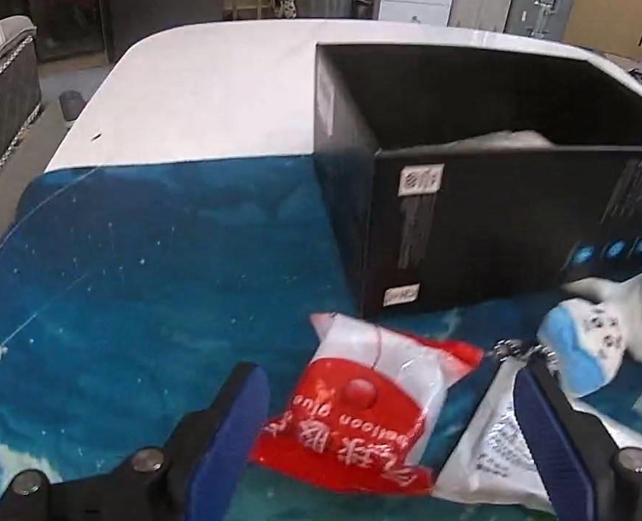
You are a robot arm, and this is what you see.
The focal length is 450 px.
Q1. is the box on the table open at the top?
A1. yes, the top of the box is open.

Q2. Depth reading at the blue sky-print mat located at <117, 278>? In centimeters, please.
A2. Maybe 18.4 cm.

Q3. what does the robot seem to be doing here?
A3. it looks like it's reaching for a packet on the table, maybe to put it in the box.

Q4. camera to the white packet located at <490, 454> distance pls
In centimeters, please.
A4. About 12.3 cm from the camera.

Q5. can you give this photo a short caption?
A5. gripper over packets beside a black box

